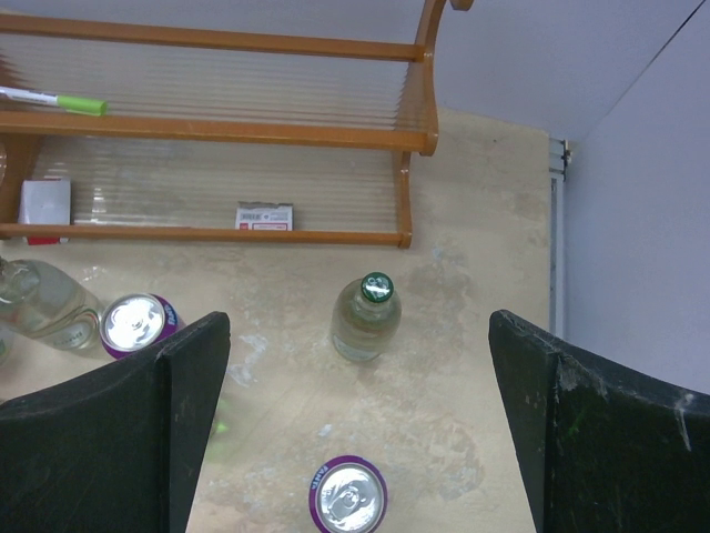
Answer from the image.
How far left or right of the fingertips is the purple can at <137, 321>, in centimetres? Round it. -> I'd say 20 centimetres to the left.
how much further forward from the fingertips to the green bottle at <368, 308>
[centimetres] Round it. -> That'd be 12 centimetres.
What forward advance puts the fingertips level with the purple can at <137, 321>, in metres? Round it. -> Roughly 0.13 metres.
